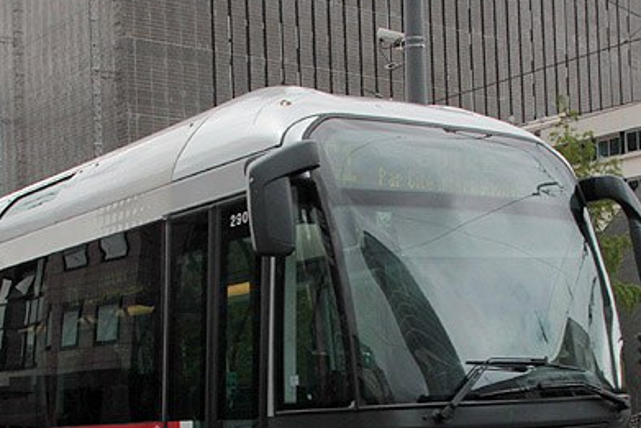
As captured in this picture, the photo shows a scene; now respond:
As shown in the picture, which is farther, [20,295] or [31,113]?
[31,113]

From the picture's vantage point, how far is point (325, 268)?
7.57 m

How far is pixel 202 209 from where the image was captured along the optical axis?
853 centimetres

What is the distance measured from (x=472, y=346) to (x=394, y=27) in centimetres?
6395

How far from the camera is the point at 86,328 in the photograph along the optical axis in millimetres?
9575

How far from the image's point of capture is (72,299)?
9.82 meters

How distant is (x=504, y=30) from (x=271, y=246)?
73.7 meters

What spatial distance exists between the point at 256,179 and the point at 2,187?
2431 inches

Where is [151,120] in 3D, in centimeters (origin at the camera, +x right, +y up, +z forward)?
(-768, 424, 6146)

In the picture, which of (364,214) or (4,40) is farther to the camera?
(4,40)

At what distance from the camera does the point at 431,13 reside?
75147 millimetres

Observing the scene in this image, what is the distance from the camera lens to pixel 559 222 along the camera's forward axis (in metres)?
8.62

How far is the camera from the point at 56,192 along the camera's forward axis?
1058cm

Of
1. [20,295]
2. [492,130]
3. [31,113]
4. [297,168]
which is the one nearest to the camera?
[297,168]

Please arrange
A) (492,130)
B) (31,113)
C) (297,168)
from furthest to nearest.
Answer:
(31,113) → (492,130) → (297,168)

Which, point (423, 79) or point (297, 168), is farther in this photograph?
point (423, 79)

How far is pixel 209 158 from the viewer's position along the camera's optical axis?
28.1ft

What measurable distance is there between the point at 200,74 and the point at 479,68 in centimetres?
2016

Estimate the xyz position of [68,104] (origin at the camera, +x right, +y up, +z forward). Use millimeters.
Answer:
(-11751, 5114, 62745)

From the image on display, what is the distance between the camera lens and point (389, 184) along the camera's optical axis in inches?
314

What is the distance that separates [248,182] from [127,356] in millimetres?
2097

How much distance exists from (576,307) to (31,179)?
5752 cm

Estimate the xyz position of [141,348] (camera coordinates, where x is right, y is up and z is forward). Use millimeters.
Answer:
(-1189, -893, 8902)
